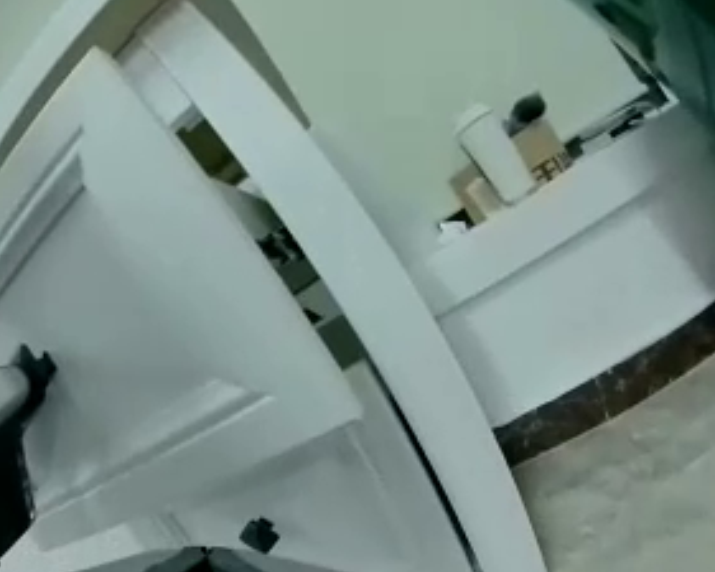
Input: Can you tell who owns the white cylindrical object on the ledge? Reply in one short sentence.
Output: No, I can't tell who owns it from what I see.
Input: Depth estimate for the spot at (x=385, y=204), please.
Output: 94.5 cm
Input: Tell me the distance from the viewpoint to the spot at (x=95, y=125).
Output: 13.8 cm
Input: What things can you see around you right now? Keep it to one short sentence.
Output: I can see a partly open white cabinet door, dark knobs, a white ledge with a white cylinder and brown boxes on it, and a pale floor.
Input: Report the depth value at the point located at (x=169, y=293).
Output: 15.9 cm
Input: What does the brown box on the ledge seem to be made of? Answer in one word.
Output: Cardboard
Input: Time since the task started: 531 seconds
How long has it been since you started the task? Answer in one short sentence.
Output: It has been 531 seconds since I started the task.
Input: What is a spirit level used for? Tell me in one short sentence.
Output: A spirit level is used to check whether a surface is perfectly horizontal or vertical.
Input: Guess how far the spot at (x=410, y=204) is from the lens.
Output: 94.3 cm
